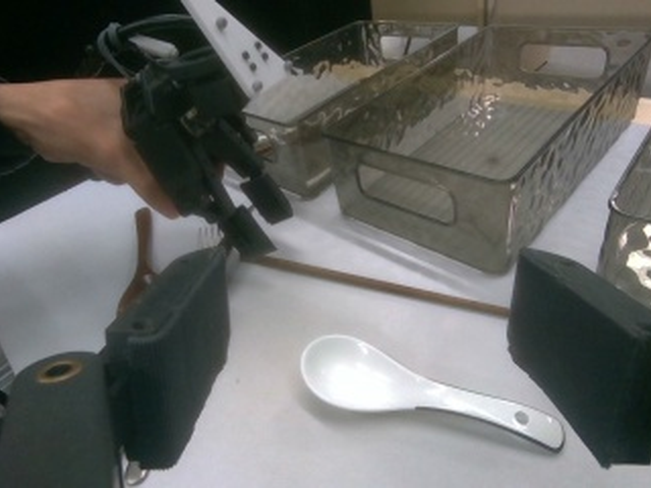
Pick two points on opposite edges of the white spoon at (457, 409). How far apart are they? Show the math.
Actual size ≈ 13.5 cm
Opposite edges: (301, 357), (562, 444)
Apparent size = √((562 - 301)² + (444 - 357)²) = 275 px
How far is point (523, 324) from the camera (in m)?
0.099
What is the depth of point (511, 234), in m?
0.274
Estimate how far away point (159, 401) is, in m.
0.066
